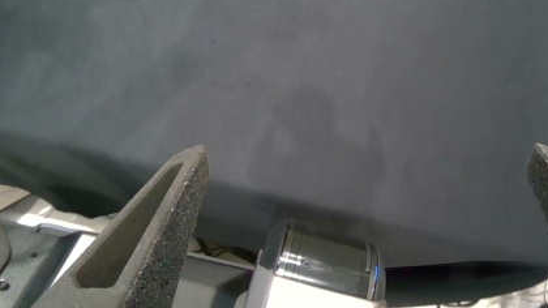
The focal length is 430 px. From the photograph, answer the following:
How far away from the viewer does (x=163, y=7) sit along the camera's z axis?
457mm

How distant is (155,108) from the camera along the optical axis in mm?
425

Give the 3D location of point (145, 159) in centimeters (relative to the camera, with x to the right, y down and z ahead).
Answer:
(-11.7, 0.6, 41.1)

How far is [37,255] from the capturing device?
42.3 cm

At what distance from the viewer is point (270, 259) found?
27.0 cm

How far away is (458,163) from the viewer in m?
0.426

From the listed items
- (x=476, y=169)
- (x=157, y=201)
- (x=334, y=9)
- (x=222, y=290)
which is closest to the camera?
(x=157, y=201)

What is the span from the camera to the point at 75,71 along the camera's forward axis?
43.2cm

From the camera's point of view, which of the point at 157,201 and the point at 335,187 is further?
the point at 335,187

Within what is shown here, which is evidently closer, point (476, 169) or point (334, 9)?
point (476, 169)

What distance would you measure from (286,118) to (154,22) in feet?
0.536

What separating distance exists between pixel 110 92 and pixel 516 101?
1.398 ft

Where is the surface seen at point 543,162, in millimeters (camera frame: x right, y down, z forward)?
(74, 2, 108)

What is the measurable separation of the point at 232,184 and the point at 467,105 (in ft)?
0.874

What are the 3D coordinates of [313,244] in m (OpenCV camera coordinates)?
(0.026, 0.058, 0.267)

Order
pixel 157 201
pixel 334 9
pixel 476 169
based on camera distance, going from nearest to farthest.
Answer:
pixel 157 201 → pixel 476 169 → pixel 334 9

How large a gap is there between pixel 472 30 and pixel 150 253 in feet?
1.608

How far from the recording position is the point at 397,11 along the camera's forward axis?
47.4 cm

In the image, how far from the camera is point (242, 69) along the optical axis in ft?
1.450

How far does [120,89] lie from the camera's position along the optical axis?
1.406 feet

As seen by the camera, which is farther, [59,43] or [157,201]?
[59,43]

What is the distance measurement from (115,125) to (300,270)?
24.9 cm

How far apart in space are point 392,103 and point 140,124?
9.91 inches
